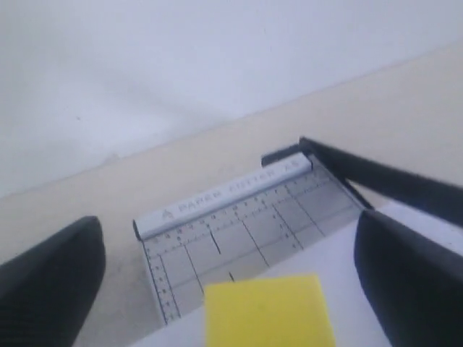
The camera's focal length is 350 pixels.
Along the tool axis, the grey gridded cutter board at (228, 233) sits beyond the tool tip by fourteen centimetres.
